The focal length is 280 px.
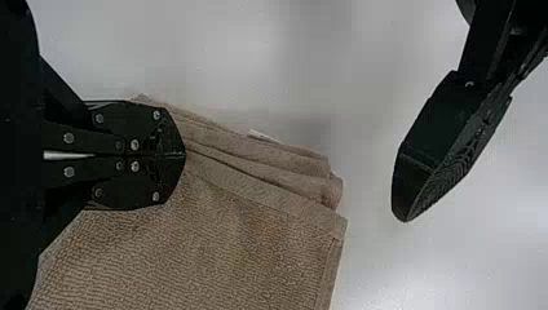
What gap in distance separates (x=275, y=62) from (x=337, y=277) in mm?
194

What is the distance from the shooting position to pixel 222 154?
22.5cm

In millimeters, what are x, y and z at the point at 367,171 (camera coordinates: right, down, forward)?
(83, 16, 261)

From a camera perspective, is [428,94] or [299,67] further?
[428,94]

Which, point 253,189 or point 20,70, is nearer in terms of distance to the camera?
point 20,70

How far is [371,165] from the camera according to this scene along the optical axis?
0.26 metres

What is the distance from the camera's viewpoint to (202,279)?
19.7 centimetres

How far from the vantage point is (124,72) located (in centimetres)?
20.7

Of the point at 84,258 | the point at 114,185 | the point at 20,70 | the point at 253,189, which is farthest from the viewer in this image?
the point at 253,189

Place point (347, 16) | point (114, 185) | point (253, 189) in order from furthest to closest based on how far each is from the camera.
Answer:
point (347, 16) → point (253, 189) → point (114, 185)

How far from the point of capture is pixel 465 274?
28.5 cm

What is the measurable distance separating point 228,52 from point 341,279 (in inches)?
8.53

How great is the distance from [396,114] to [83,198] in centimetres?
26.1

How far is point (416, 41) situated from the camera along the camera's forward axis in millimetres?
293

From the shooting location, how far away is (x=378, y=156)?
26.6cm

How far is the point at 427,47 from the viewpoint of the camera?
29.6 centimetres

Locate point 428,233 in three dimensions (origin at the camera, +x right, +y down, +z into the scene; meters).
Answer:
(0.148, 0.078, 0.275)

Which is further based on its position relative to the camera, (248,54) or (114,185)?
(248,54)

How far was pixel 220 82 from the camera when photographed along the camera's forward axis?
0.745 feet

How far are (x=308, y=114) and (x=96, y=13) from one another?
179 mm

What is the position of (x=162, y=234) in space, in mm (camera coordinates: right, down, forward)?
(-81, 56, 195)

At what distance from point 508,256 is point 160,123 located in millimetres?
374
